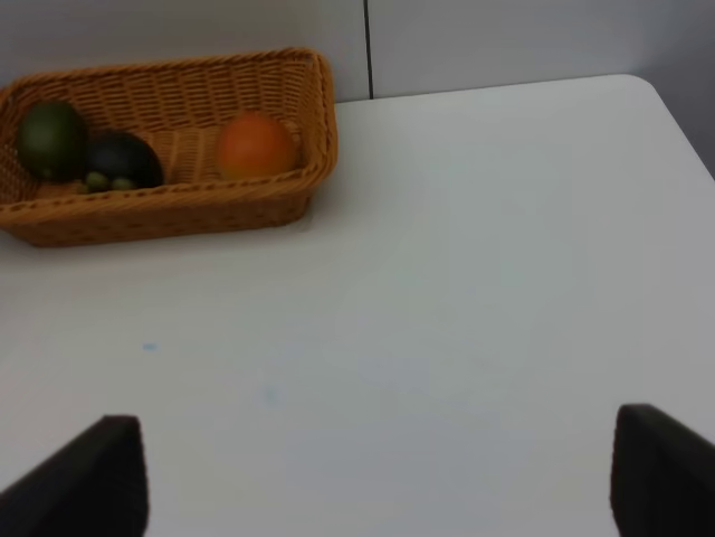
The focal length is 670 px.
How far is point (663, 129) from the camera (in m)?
0.609
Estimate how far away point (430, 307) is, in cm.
48.4
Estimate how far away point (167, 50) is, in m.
0.625
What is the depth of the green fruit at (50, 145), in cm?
58.5
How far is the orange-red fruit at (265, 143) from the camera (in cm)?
55.4
